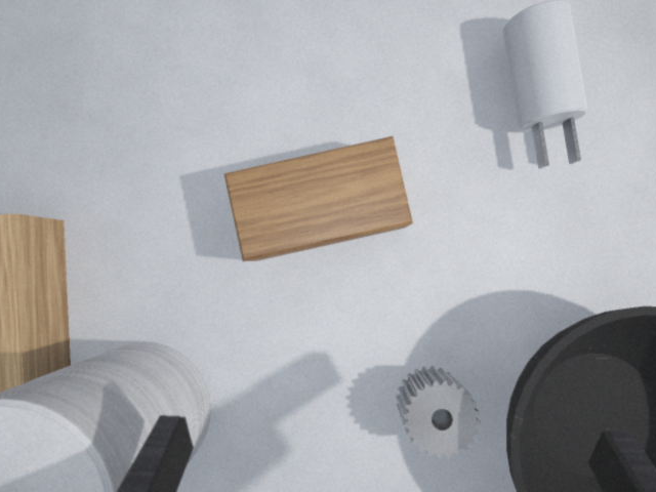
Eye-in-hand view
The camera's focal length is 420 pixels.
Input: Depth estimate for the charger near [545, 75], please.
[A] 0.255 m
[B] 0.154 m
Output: B
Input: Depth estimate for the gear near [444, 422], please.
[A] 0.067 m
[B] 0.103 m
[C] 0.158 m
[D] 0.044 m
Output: C
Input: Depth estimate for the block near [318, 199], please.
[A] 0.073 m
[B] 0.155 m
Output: B
